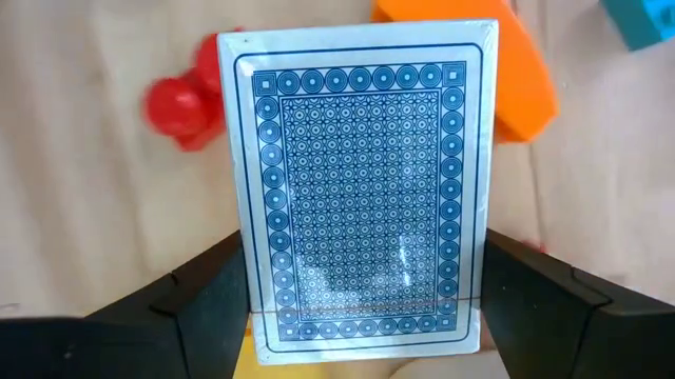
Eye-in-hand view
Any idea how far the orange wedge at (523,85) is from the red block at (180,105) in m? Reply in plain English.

About 0.151m apart.

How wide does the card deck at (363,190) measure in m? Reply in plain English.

0.064m or so.

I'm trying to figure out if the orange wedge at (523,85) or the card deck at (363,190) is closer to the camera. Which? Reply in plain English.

The card deck is nearer.

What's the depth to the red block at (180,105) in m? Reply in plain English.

0.153m, roughly.

